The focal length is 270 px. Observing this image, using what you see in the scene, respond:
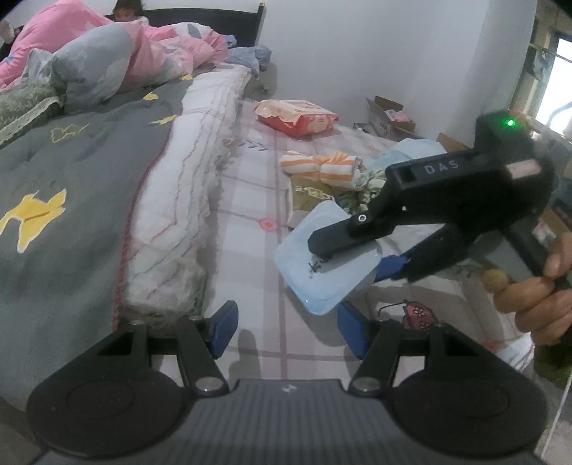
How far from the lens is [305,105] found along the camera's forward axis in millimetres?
540

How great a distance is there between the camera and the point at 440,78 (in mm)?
1411

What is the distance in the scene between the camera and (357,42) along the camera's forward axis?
151.8cm

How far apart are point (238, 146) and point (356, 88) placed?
1841mm

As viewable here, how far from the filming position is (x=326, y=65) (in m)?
1.647

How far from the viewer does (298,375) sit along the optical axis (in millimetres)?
161

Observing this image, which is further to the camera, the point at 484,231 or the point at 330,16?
the point at 330,16

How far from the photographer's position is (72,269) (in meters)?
0.104

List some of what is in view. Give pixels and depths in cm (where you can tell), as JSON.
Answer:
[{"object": "frayed white folded blanket", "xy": [182, 186], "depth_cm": 20.0}, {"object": "grey quilt", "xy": [72, 200], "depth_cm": 12.8}, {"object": "green-patterned cloth", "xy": [368, 190]}, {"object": "orange-striped rolled cloth", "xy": [322, 166], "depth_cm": 31.3}, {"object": "red-orange packet", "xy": [297, 116], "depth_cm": 47.6}, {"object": "checked sheet", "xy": [257, 172], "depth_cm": 34.8}]

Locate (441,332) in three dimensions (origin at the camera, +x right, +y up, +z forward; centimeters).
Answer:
(5.5, -3.2, 8.2)

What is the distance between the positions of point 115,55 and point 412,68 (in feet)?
6.995

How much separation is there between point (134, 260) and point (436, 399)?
0.151 metres

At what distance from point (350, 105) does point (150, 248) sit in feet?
6.945

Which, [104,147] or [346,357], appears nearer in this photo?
[346,357]

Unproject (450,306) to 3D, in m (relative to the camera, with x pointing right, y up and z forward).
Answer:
(0.176, -0.068, 0.247)

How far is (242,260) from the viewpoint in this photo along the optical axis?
0.222 metres

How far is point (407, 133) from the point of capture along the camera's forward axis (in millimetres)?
1601

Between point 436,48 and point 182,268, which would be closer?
point 182,268
